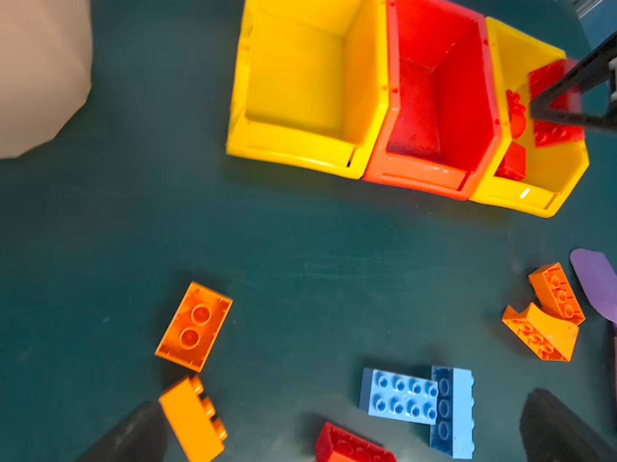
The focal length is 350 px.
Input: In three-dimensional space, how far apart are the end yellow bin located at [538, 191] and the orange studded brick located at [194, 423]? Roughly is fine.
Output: 38 cm
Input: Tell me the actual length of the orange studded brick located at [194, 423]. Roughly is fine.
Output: 5 cm
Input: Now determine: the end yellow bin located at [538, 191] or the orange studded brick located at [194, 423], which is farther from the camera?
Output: the end yellow bin
